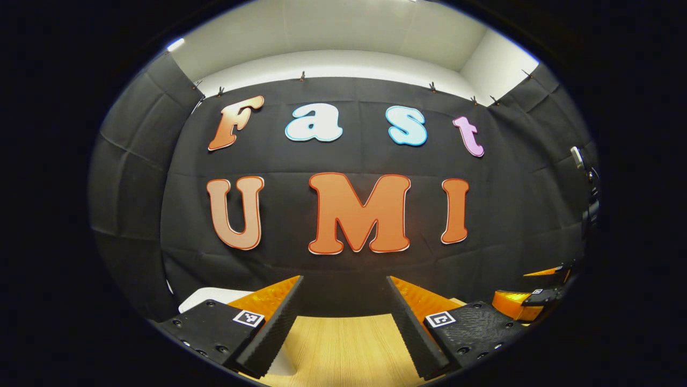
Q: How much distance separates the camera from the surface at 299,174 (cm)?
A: around 63.1 cm
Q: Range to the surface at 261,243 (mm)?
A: around 586 mm
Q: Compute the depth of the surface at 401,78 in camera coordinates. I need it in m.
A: around 0.794 m
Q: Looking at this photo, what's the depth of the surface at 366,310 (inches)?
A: around 22.9 in
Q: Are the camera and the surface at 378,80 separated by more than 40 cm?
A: yes
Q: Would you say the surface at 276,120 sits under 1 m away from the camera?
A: yes
